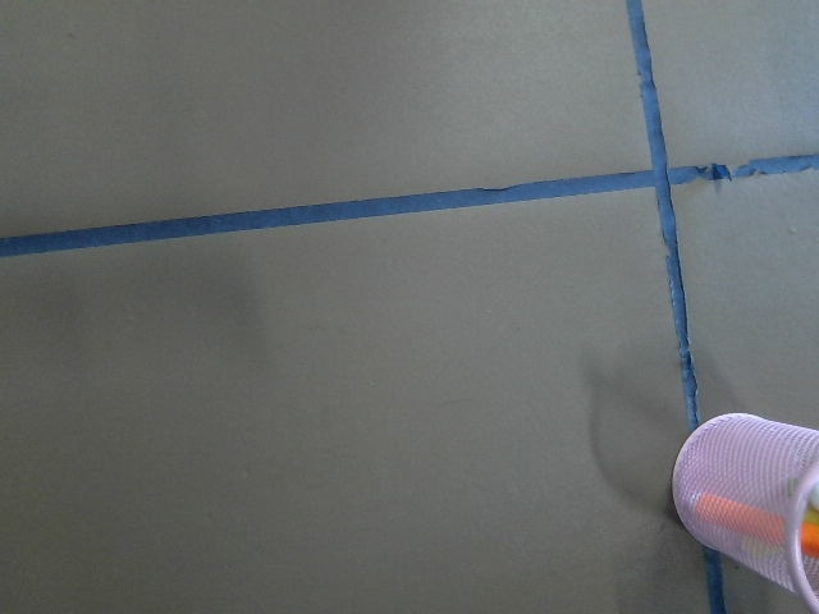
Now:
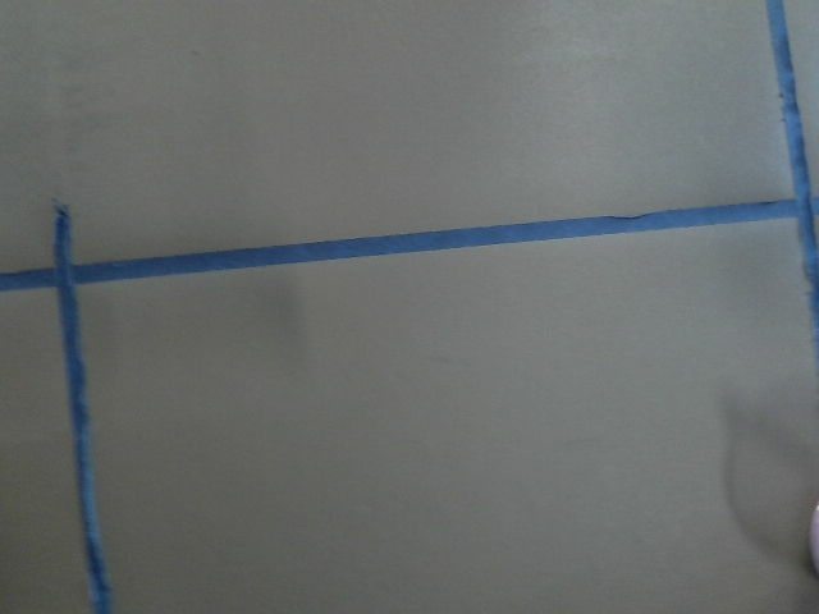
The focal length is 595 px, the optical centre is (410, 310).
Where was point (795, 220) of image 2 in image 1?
[652, 190]
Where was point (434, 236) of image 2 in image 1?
[311, 206]
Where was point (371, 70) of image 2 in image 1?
[248, 47]
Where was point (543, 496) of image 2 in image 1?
[418, 453]
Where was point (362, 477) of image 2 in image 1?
[243, 440]
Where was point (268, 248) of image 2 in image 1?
[146, 219]
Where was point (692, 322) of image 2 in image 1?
[558, 287]
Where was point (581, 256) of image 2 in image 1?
[453, 225]
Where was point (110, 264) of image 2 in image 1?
out of view
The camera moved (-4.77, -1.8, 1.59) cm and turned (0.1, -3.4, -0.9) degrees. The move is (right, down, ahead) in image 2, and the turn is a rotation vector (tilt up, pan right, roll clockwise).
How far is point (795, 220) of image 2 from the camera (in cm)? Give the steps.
Same point in image 1: (652, 190)
Lens distortion: small
Corrected for the turn = (652, 190) rotated by (-0.1, 3.4, 0.9) degrees = (696, 192)
Disparity in x = 696 − 795 = -99 px
Pixels from centre = 696 − 410 = 286 px
Depth = (focal length × move right − pixels from centre × move ahead) ÷ disparity = (595 × (-4.77) − 286 × 1.59) ÷ (-99) = (-2838.15 − 454.74) ÷ (-99) = -3292.89 ÷ (-99) = 33.3 cm
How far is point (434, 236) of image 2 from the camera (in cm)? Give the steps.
Same point in image 1: (311, 206)
Lens distortion: small
Corrected for the turn = (311, 206) rotated by (-0.1, 3.4, 0.9) degrees = (349, 207)
Disparity in x = 349 − 434 = -85 px
Pixels from centre = 349 − 410 = -61 px
Depth = (focal length × move right − pixels from centre × move ahead) ÷ disparity = (595 × (-4.77) − (-61) × 1.59) ÷ (-85) = (-2838.15 − (-96.99)) ÷ (-85) = -2741.16 ÷ (-85) = 32.2 cm
